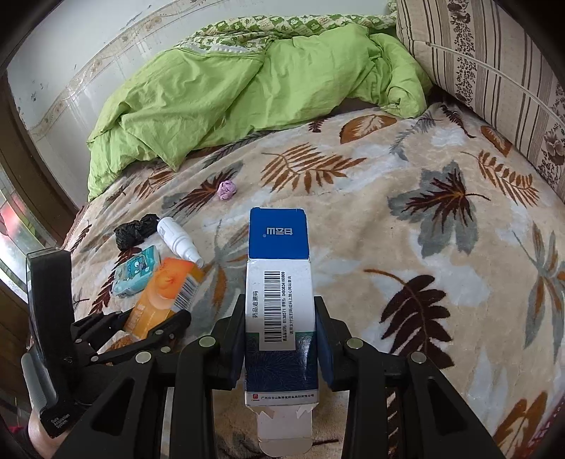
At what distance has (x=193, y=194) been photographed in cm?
33.9

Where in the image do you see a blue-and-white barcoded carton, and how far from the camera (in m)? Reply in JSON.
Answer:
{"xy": [279, 300], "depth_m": 0.103}

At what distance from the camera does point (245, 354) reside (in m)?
0.091

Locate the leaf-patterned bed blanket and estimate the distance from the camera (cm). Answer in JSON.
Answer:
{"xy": [406, 247], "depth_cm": 17.5}

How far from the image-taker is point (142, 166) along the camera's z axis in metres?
0.505

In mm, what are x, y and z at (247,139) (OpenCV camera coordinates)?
(-70, -232, 440)

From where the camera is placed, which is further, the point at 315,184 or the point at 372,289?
the point at 315,184

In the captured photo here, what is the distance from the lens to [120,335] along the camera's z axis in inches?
7.55

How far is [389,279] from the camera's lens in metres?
0.162

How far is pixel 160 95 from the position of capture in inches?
14.14

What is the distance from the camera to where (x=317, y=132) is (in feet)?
1.261

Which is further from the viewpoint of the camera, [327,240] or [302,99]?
[302,99]

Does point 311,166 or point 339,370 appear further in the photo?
point 311,166

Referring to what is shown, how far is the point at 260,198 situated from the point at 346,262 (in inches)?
5.76

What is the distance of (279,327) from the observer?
0.097m

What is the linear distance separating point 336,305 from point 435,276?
9.2 cm

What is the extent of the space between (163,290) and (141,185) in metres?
0.389

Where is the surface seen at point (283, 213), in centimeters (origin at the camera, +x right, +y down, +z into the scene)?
(0.3, -1.7, 12.6)

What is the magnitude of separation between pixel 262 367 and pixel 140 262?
0.226m
